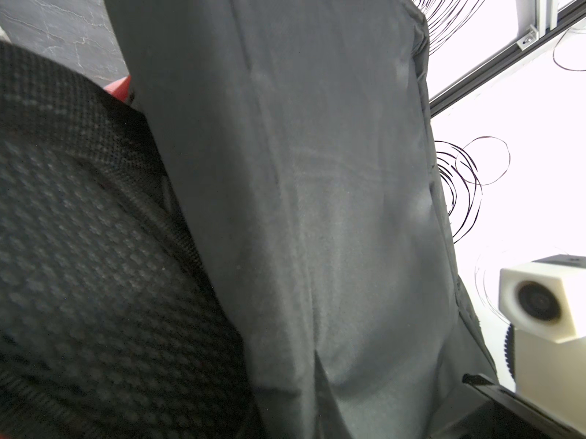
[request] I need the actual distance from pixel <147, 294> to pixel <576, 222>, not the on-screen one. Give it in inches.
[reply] About 31.8 in.
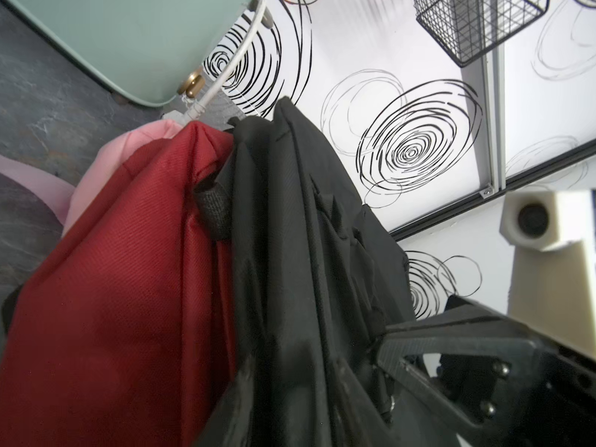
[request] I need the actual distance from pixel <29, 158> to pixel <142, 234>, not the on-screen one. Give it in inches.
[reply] About 4.7 in.
